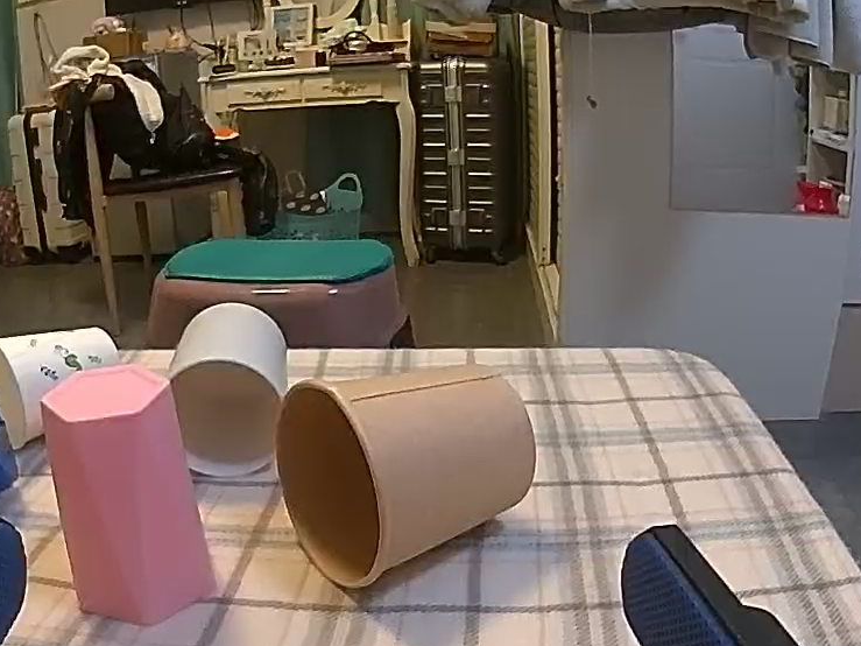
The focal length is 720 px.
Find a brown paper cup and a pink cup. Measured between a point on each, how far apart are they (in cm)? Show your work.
Brown paper cup: at (388, 467), depth ~ 25.9 cm
Pink cup: at (110, 425), depth ~ 25.3 cm
Difference across the image ~ 10.3 cm
Depth difference = 25.9 - 25.3 = 0.6 cm
Straight-line distance = sqrt(difference across the image**2 + depth difference**2) = sqrt(10.3**2 + 0.6**2) = 10.3 cm
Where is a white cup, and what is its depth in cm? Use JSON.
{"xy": [20, 371], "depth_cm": 39.5}
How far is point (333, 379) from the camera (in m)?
0.488
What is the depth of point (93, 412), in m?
0.257
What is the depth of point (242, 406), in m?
0.376
